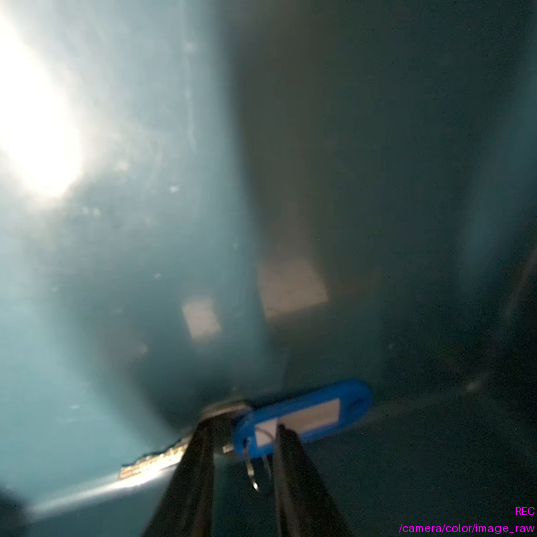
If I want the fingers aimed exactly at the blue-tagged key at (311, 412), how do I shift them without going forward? 0.8 inches right / 0.2 inches up.
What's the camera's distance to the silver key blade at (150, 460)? 4.0 inches.
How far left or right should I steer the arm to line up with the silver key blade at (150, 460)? 1.3 inches left.
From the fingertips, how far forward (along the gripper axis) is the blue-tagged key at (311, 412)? 0.2 inches.
